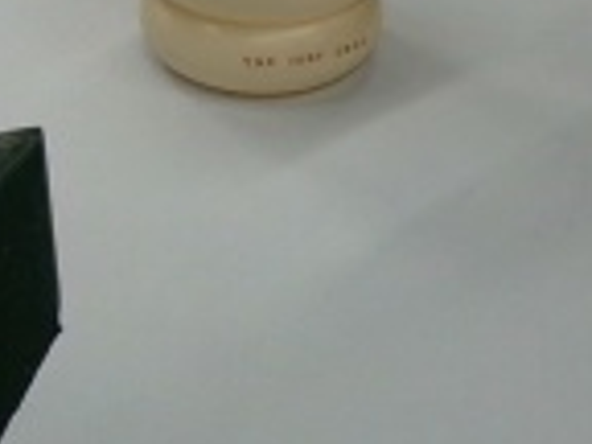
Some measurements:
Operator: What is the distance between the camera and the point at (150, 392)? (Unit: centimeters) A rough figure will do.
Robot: 25 cm
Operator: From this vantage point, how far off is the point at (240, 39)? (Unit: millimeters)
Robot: 340 mm
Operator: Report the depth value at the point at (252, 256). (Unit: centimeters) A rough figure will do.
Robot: 29 cm
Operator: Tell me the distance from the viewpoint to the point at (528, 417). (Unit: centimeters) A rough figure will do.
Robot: 25 cm
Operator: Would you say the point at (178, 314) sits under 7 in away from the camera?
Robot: No
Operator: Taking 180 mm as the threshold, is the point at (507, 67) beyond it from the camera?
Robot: Yes
